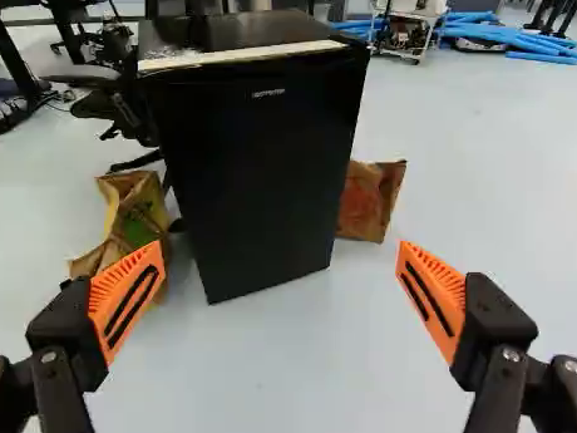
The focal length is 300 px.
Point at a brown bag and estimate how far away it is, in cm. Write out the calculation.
Position in the image: (371, 188)
Opposite edges: (361, 238), (378, 162)
Span in pixels = sqrt((378 - 361)**2 + (238 - 162)**2) = 78 px
Actual span ~ 31.6 cm
Depth = focal length * actual span / span in pixels = 300 * 31.6 / 78 = 121.5 cm
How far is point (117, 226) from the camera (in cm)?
94.5
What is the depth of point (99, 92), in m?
1.151
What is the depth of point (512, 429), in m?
0.082
